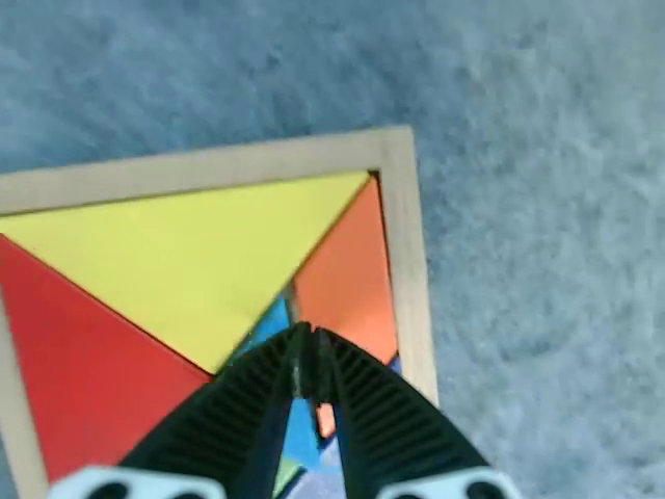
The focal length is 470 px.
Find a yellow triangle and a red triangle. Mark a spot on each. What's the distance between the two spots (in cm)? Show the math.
Yellow triangle: pixel (192, 265), depth ≈ 12.2 cm
Red triangle: pixel (102, 382), depth ≈ 12.5 cm
Gap across the image ≈ 4.0 cm
Depth gap = 12.5 - 12.2 = 0.3 cm
Straight-line distance = √(gap across the image² + depth gap²) = √(4.0² + 0.3²) = 4.0 cm
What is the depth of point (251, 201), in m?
0.121
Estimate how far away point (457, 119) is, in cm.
13.0
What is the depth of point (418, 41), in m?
0.126
